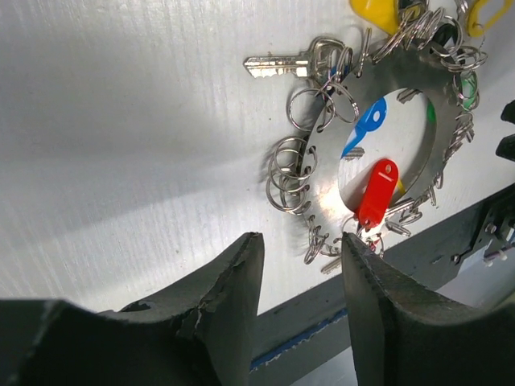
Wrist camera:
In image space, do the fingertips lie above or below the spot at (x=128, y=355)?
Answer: above
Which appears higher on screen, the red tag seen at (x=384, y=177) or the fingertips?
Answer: the red tag seen at (x=384, y=177)
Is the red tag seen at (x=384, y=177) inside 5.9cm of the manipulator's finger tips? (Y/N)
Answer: N
